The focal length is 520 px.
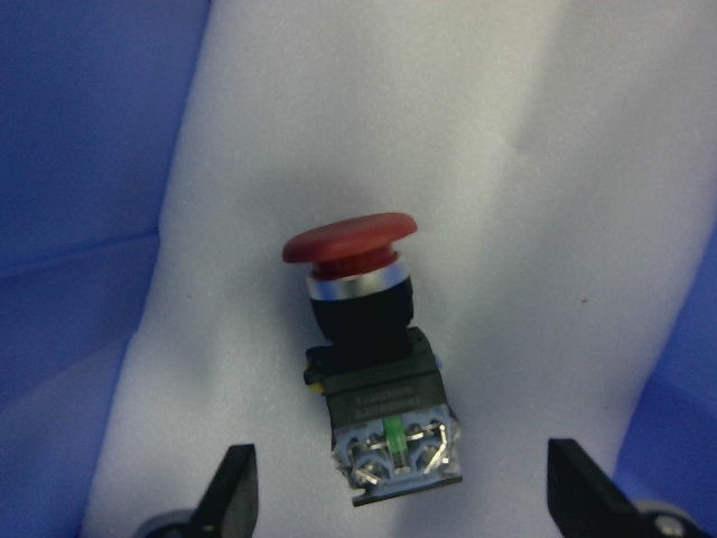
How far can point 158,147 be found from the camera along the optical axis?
14.9 cm

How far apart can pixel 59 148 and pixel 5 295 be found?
3.0 cm

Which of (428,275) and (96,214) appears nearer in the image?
(96,214)

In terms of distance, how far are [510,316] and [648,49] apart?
0.313ft

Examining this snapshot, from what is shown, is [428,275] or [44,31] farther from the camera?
[428,275]

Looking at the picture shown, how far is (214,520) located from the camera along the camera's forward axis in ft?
0.365

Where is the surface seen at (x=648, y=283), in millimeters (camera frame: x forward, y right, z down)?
(175, 96, 5)

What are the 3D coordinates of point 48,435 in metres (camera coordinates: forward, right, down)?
(0.132, -0.080, 0.042)

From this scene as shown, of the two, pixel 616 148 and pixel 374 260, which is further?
pixel 616 148

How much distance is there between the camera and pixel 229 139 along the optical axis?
0.534 feet

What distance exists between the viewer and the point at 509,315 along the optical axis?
17.6cm

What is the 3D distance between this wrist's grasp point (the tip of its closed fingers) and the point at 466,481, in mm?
39

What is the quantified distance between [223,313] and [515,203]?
0.335ft

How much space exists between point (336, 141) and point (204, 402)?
0.097 metres

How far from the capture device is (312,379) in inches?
5.80

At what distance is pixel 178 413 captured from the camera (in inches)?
6.87

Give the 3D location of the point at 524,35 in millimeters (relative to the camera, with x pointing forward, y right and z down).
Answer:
(163, 51, -73)

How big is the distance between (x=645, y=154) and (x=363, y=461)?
13.2 centimetres

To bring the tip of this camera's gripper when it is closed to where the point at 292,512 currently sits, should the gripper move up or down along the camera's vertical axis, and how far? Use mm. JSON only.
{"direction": "down", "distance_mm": 28}

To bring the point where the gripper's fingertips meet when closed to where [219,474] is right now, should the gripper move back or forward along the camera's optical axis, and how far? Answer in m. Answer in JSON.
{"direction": "back", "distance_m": 0.031}

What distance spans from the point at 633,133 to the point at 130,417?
0.189 metres

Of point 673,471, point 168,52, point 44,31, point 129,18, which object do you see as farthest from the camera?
point 673,471

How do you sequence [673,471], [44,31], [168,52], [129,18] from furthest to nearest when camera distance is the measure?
[673,471], [168,52], [129,18], [44,31]

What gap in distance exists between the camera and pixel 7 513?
0.404 feet

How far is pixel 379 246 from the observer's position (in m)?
0.137

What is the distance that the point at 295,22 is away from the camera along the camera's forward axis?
15.9cm

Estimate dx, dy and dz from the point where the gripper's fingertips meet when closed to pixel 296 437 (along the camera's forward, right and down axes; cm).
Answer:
(1.9, -3.4, 0.0)
